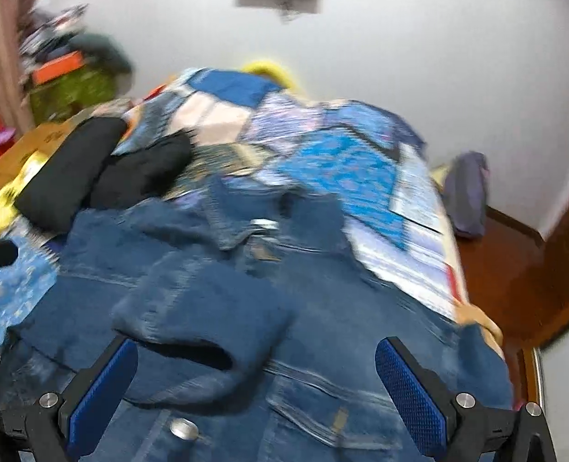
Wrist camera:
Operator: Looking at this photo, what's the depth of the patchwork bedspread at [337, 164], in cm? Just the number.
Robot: 54.7
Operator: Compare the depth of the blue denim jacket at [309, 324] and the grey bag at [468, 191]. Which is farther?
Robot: grey bag
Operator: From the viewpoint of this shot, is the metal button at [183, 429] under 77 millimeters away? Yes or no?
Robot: no
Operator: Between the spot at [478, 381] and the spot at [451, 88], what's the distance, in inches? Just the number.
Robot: 56.5
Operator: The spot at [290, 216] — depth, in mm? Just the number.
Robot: 330
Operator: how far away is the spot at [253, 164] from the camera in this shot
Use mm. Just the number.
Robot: 440
